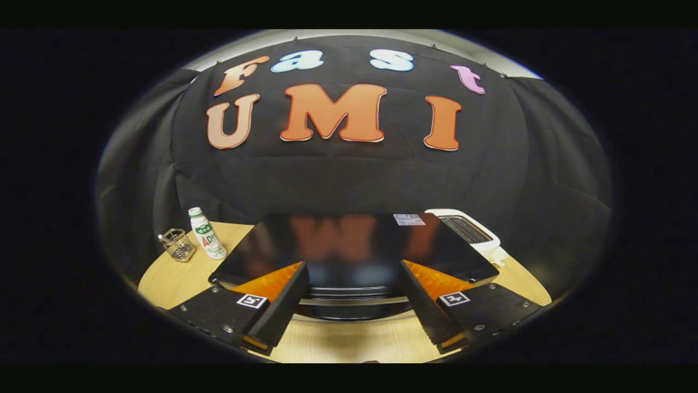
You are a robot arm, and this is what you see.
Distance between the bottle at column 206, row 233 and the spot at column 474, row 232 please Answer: about 67.1 cm
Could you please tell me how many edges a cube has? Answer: Twelve edges
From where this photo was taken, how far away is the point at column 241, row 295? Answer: about 6.8 cm
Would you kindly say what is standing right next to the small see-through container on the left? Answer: A white bottle with a green cap is standing next to it.
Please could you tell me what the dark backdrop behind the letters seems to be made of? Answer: Black fabric
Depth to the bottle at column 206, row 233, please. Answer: about 33.2 cm
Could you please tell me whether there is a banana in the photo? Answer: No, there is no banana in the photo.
